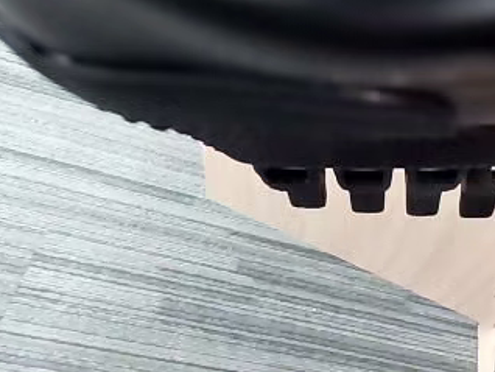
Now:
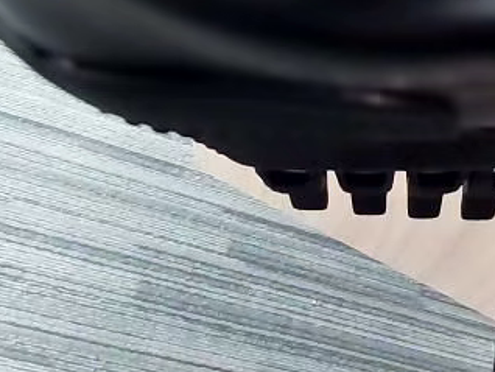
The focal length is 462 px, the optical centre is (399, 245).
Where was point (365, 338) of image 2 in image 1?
[360, 340]
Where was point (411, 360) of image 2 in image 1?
[402, 357]
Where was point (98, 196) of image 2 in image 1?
[121, 226]
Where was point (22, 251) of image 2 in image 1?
[58, 277]
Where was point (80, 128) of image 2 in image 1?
[100, 165]
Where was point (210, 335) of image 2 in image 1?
[227, 343]
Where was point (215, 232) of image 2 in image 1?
[225, 252]
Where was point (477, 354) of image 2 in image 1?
[459, 349]
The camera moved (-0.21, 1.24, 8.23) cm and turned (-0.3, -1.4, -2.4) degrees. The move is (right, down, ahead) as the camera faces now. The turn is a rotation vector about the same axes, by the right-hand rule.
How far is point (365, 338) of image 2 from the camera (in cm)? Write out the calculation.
In image 1: (360, 340)
Lens distortion: small
Corrected for the turn = (360, 340) rotated by (0.3, 1.4, 2.4) degrees = (368, 336)
Disparity in x = 368 − 365 = 3 px, too small to triangulate
Depth ≈ 55.9 cm
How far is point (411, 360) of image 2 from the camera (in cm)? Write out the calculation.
In image 1: (402, 357)
Lens distortion: small
Corrected for the turn = (402, 357) rotated by (0.3, 1.4, 2.4) degrees = (409, 355)
Disparity in y = 355 − 360 = -5 px, too small to triangulate
Depth ≈ 56.7 cm
